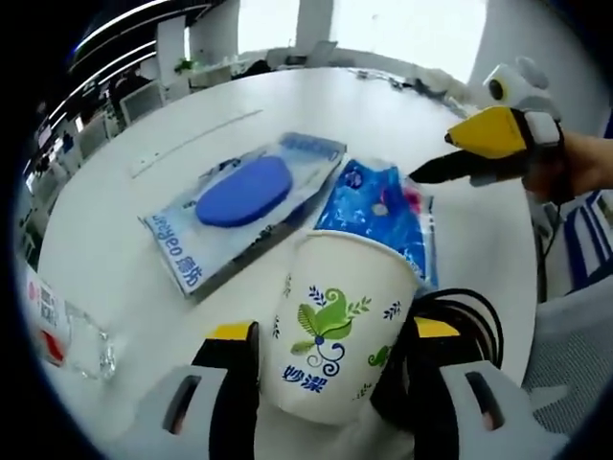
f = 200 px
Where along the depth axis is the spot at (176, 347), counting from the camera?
Approximately 0.100 m.
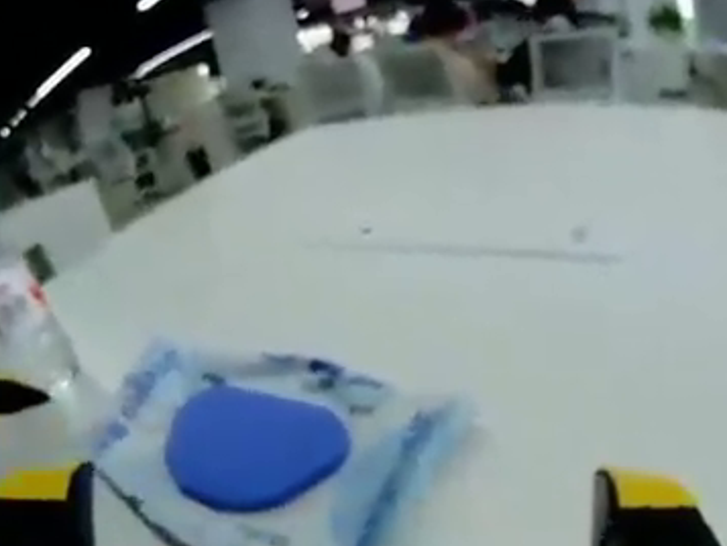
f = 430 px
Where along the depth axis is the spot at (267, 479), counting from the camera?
Approximately 0.177 m.
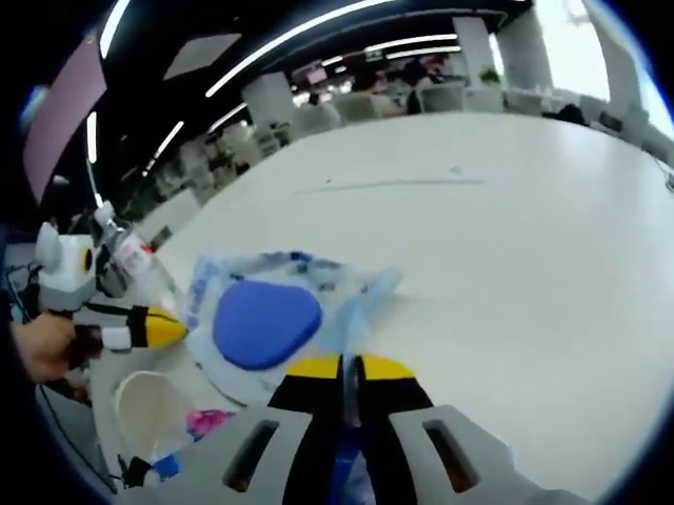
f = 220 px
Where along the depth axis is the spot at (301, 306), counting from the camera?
Approximately 0.154 m.
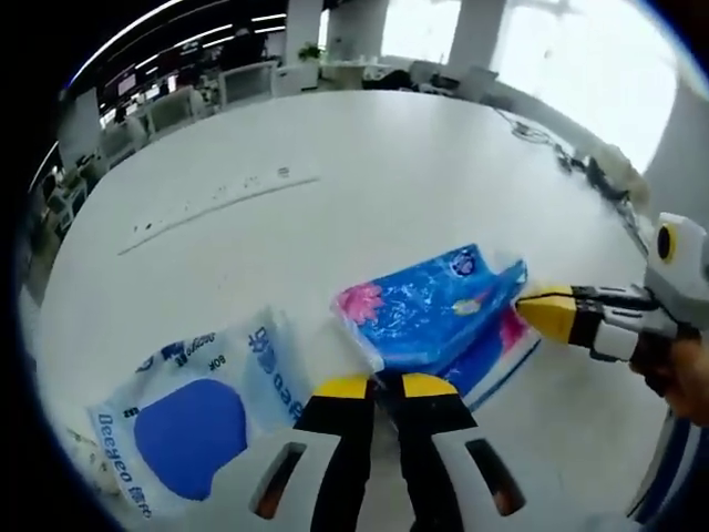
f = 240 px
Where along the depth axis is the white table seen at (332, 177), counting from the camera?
Approximately 0.259 m.
